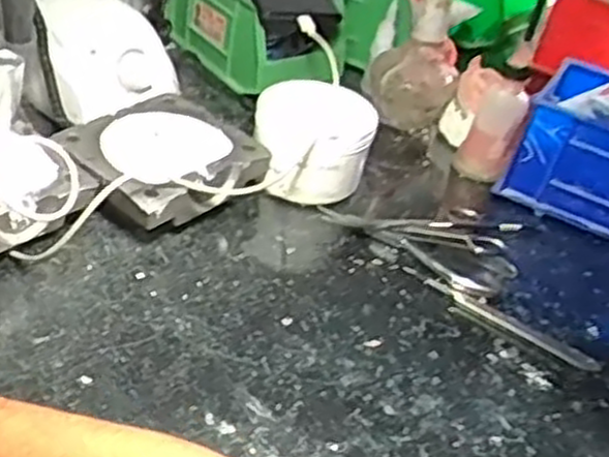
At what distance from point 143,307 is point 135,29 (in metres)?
0.277

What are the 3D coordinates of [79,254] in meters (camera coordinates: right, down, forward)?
(-0.157, 0.018, 0.550)

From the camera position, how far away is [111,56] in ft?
2.138

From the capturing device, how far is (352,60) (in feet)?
2.772

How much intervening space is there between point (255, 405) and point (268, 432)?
0.068ft

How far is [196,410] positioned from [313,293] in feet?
0.458

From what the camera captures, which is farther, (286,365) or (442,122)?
(442,122)

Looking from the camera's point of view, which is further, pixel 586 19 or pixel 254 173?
pixel 586 19

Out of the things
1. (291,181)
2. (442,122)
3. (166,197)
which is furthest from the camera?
(442,122)

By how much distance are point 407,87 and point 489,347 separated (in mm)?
277

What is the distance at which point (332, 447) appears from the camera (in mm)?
457

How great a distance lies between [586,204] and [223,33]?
0.352 metres

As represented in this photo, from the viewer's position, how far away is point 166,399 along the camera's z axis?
461mm

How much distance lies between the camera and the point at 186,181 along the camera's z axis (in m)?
0.563

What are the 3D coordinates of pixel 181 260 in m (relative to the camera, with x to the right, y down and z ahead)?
(-0.087, 0.022, 0.568)

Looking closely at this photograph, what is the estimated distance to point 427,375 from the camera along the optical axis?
1.701 feet

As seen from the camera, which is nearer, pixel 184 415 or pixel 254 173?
pixel 184 415

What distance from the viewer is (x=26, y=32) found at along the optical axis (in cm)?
64.3

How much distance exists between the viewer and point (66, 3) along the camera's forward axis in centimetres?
69.5

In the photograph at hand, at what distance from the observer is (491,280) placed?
60.6cm

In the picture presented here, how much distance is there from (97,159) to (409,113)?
303 mm

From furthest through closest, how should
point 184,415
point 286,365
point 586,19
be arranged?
point 586,19
point 286,365
point 184,415

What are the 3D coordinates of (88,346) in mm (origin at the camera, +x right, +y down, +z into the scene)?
(-133, 73, 483)
